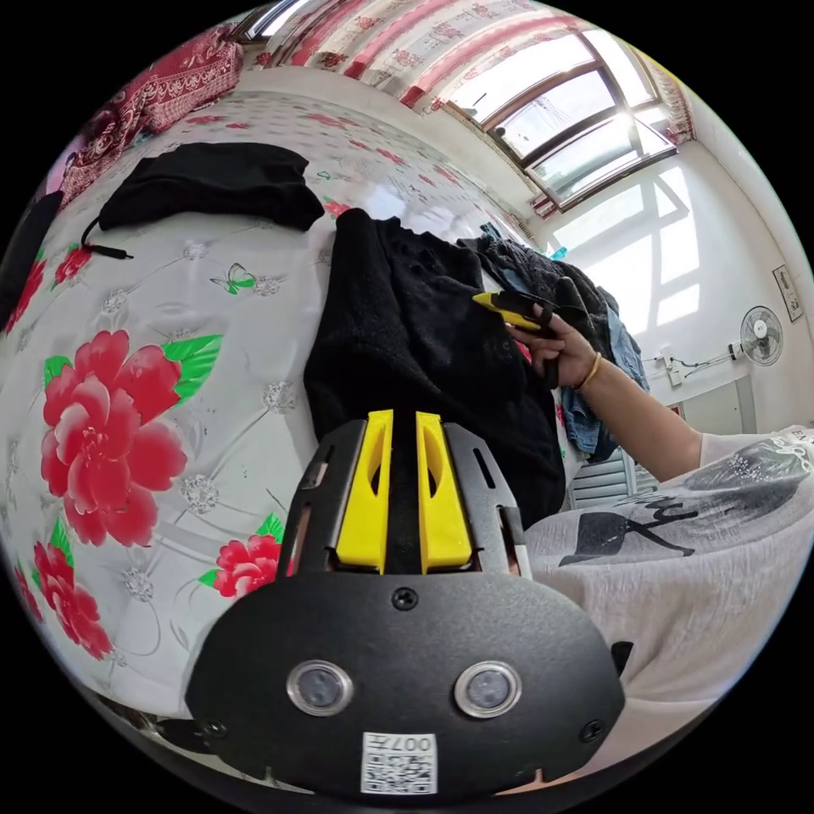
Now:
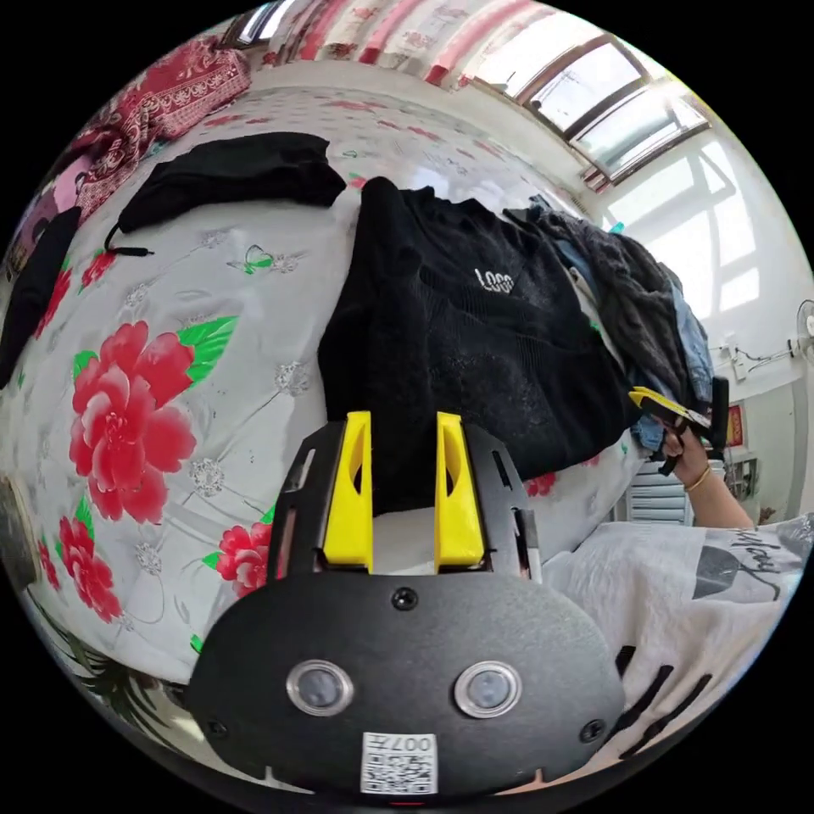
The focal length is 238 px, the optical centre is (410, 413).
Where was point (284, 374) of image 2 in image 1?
[272, 393]
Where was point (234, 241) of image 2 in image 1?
[216, 256]
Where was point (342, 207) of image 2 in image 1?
[319, 232]
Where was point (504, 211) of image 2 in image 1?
[457, 241]
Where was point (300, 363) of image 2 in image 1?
[286, 383]
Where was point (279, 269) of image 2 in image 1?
[261, 290]
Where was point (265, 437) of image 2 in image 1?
[257, 453]
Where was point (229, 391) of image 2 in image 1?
[219, 408]
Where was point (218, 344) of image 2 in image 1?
[205, 362]
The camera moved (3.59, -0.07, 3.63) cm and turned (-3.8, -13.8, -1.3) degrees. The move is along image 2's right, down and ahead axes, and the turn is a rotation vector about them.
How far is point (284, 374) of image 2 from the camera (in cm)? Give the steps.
In image 1: (272, 393)
Lens distortion: too large to triangulate
Depth ~ 20.6 cm
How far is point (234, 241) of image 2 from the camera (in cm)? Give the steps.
In image 1: (216, 256)
Lens distortion: too large to triangulate
Depth ~ 20.5 cm
